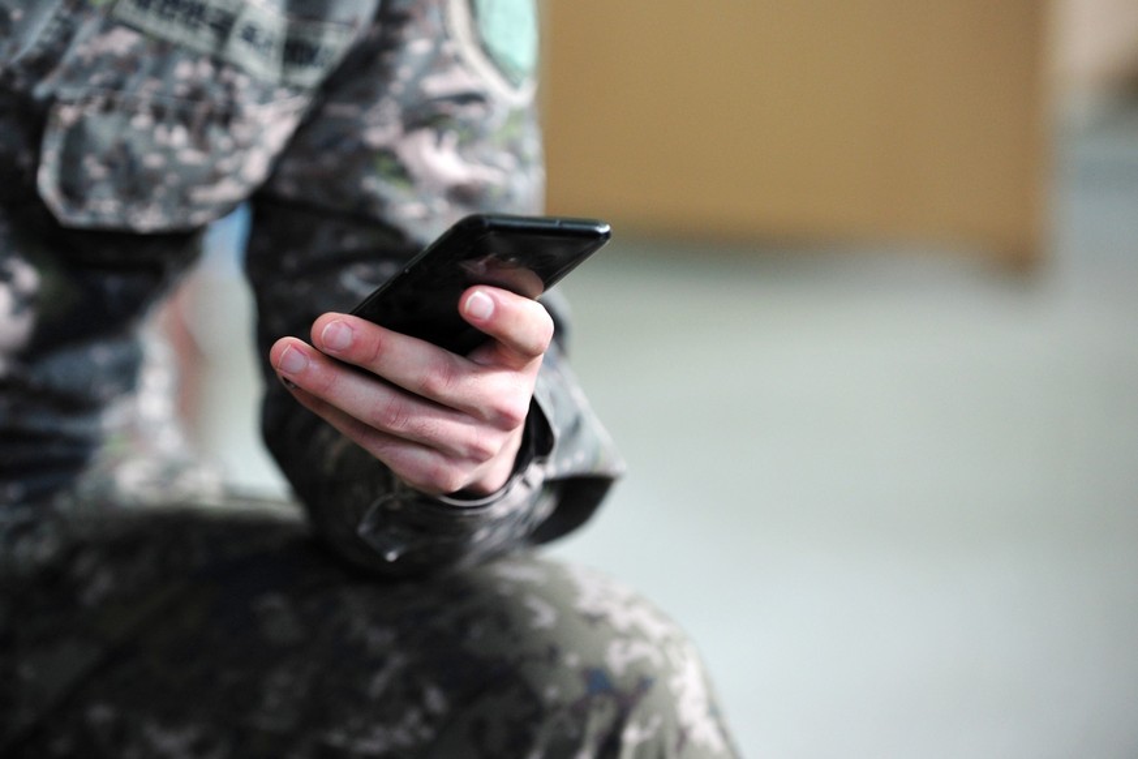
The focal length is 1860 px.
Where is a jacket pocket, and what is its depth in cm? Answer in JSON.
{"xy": [157, 157], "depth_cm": 94.3}
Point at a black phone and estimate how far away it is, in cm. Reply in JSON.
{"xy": [480, 264], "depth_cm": 73.1}
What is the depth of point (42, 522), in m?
0.997
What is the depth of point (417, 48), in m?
0.956
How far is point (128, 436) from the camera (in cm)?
107.5
